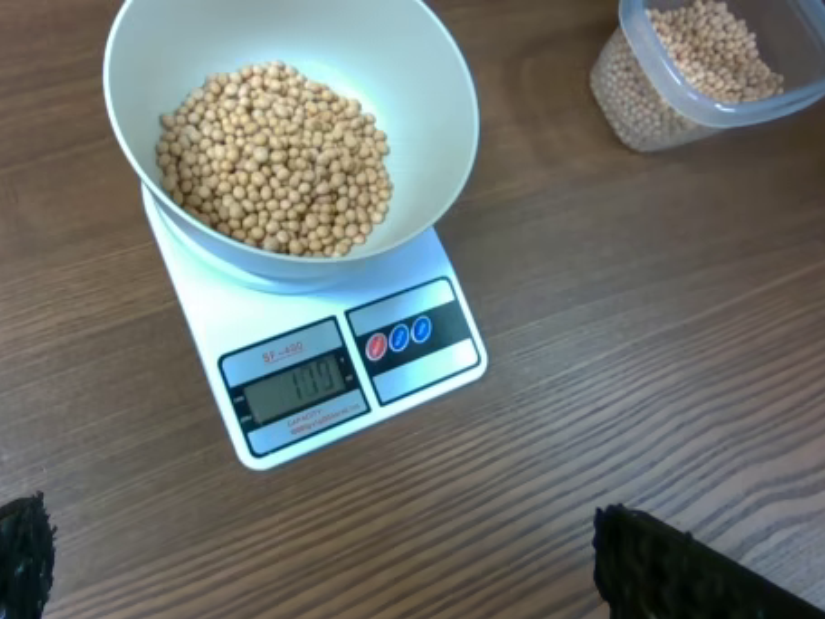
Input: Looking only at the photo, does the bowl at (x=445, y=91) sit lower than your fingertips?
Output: no
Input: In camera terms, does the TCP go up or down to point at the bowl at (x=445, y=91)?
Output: up
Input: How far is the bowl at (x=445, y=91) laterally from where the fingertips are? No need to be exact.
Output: 5 centimeters right
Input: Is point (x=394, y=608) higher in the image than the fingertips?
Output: no
